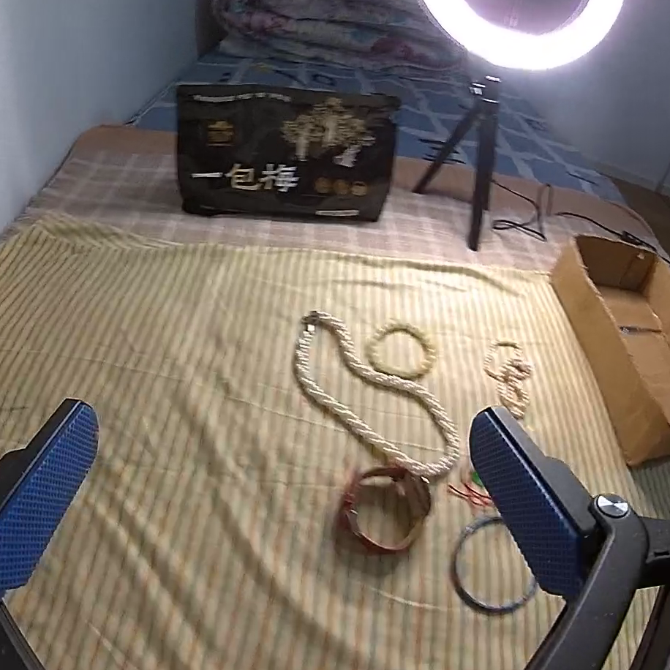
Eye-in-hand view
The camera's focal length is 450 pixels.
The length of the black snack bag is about 9.0 inches.
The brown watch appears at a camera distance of 10.2 inches.
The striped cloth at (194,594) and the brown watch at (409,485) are 5.9 inches apart.
